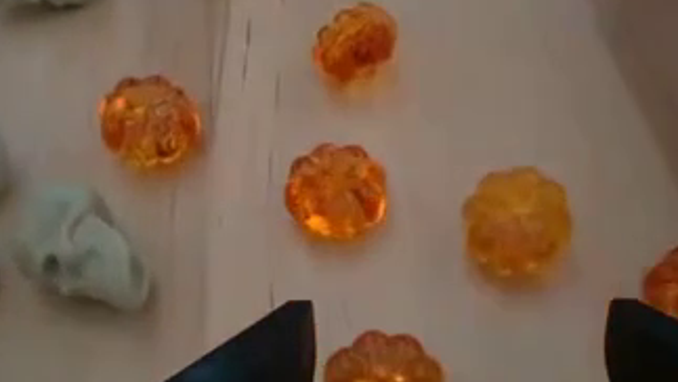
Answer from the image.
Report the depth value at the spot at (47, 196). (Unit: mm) Its depth is about 144 mm.
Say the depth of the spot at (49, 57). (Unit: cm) I'd say 20.0 cm.
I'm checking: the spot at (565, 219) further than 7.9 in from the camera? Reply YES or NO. NO
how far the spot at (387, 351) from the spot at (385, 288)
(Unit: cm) Close to 2.0 cm.
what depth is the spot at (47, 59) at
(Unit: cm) It's about 19.9 cm away.
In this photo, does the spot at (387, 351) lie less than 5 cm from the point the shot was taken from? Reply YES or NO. NO
